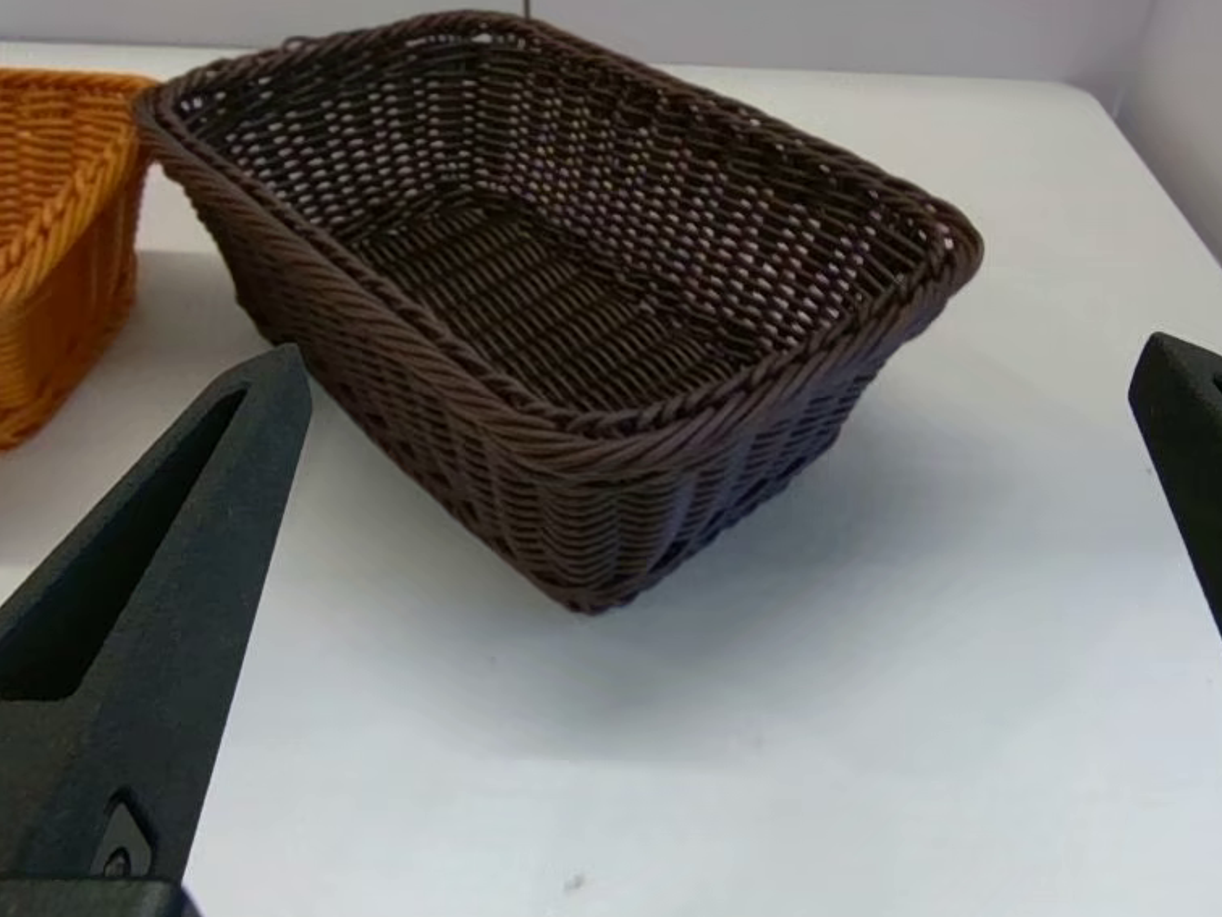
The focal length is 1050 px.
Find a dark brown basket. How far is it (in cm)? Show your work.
Position in the image: (556, 298)
Opposite edges: (358, 426), (657, 69)
Apparent span = sqrt((657 - 358)**2 + (426 - 69)**2) = 466 px
True span ~ 18.6 cm
Depth = focal length * true span / apparent span = 1050 * 18.6 / 466 = 41.9 cm
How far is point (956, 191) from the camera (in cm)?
55.3
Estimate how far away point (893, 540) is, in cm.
35.3
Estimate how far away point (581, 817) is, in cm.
27.3
